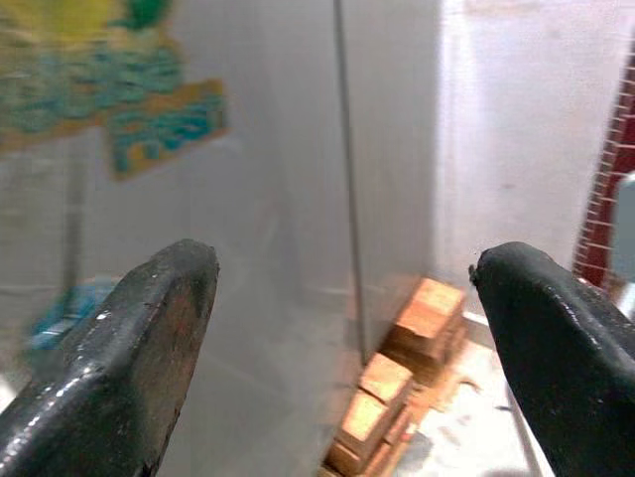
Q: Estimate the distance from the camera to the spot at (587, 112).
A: 72.4 cm
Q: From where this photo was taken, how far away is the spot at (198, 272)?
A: 8.4 cm
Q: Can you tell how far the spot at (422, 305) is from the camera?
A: 98.7 cm
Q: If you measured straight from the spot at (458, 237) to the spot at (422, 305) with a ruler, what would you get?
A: 19.5 cm
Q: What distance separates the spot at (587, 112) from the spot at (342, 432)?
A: 75.4 cm
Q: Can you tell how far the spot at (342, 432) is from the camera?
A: 77.4 cm
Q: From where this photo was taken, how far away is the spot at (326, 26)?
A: 49.6 cm
